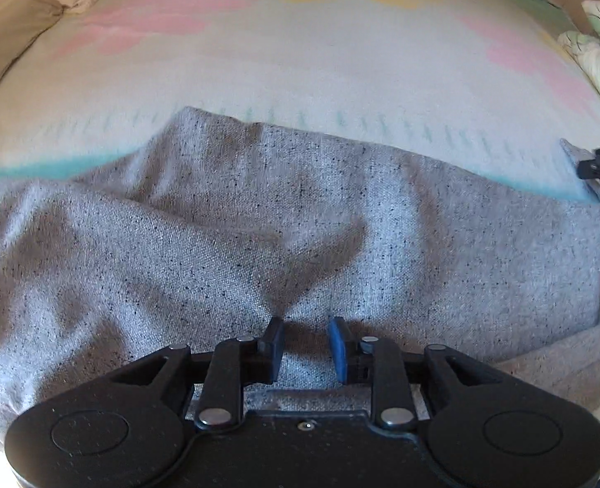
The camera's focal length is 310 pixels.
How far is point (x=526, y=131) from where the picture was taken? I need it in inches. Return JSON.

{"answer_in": 10.1}

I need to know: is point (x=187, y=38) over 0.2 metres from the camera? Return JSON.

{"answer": true}

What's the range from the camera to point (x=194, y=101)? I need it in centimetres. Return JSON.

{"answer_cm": 22.8}

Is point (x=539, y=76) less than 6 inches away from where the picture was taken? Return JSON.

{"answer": false}

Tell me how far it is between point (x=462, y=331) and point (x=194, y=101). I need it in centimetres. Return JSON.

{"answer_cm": 25.5}

